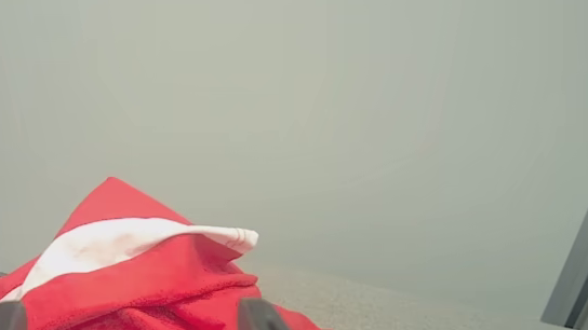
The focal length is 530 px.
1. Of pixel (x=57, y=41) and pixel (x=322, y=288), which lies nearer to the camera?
Pixel (x=322, y=288)
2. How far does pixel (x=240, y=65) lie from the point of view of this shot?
31.9 in
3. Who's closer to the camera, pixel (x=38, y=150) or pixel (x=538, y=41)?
Pixel (x=538, y=41)
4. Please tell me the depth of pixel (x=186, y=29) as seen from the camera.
32.1 in
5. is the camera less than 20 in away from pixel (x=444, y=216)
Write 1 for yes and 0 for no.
0
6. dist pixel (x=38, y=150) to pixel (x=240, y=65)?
15.8 in
